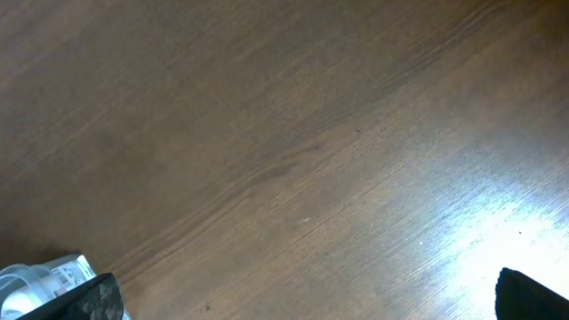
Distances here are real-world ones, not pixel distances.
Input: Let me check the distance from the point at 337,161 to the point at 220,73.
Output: 0.168m
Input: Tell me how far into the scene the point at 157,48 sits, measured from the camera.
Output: 0.421m
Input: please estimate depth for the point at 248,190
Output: 0.417m
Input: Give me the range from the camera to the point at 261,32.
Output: 0.418m
